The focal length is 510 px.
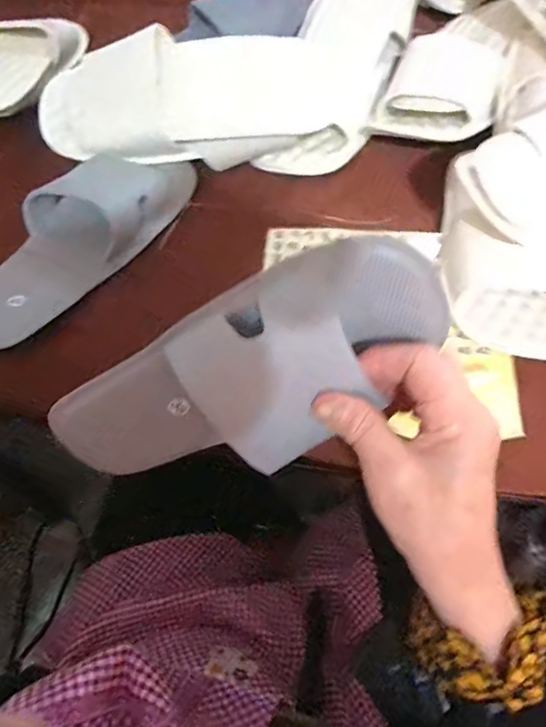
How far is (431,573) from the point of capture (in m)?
0.234

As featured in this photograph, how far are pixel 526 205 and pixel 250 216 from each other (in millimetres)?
258

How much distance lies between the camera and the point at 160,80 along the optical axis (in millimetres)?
495

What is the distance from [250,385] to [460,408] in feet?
0.318

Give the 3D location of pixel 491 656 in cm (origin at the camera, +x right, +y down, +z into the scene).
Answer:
(10.3, 13.9, 24.3)

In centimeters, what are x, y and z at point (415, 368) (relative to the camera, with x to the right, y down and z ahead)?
(6.8, 0.2, 24.4)

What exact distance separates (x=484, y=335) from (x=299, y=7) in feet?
1.465

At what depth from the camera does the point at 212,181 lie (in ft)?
1.676

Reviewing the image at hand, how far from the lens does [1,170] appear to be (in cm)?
60.3

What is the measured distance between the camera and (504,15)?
1.814ft

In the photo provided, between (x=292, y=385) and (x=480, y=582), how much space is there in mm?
127

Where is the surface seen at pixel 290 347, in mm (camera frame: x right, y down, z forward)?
(8, -8, 244)

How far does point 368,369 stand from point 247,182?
0.333m

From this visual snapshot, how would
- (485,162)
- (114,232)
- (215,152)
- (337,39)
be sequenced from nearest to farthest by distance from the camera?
1. (485,162)
2. (114,232)
3. (215,152)
4. (337,39)

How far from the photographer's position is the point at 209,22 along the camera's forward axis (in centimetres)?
53.0

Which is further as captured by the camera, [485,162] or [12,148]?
[12,148]

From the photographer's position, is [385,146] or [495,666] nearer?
[495,666]

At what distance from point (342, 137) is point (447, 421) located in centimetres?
37.4

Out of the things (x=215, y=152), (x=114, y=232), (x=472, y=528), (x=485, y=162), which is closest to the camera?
(x=472, y=528)

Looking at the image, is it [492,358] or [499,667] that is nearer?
[499,667]

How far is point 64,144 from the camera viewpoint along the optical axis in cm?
51.0

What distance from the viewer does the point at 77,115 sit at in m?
0.498

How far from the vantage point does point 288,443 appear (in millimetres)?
285
